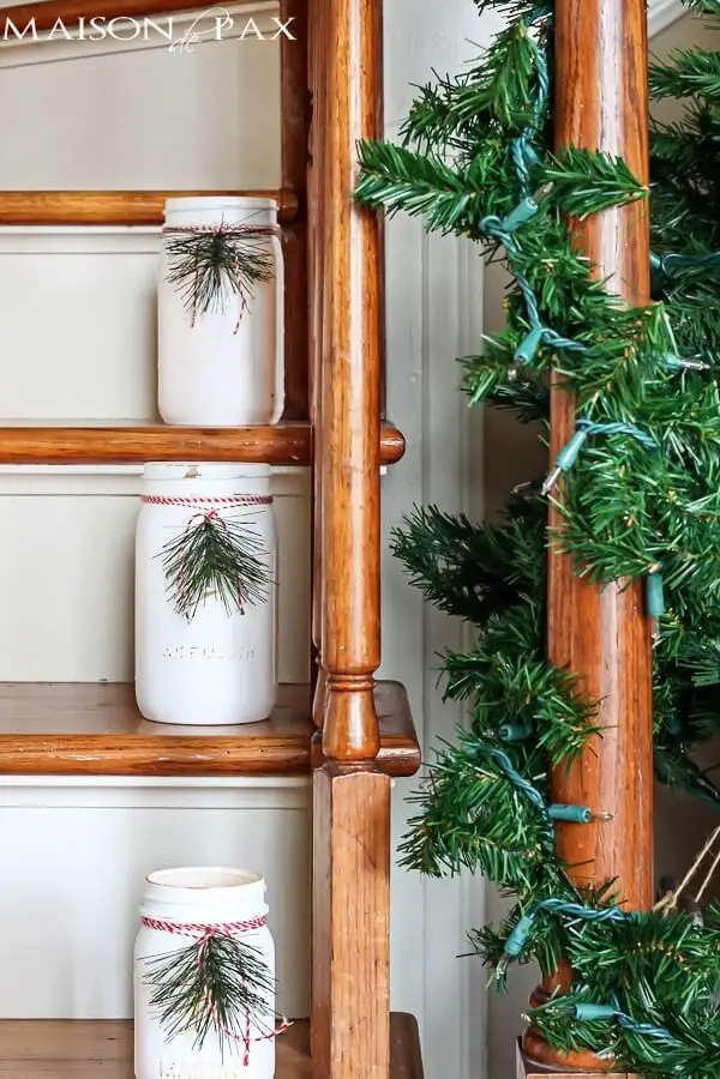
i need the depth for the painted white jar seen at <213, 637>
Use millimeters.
Close to 1378 mm.
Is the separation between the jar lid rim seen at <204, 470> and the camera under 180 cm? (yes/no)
Yes
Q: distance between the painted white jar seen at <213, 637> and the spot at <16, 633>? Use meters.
Roughly 0.23 m.
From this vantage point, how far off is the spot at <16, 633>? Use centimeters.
Estimated at 154 cm.
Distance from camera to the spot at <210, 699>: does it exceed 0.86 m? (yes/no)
Yes
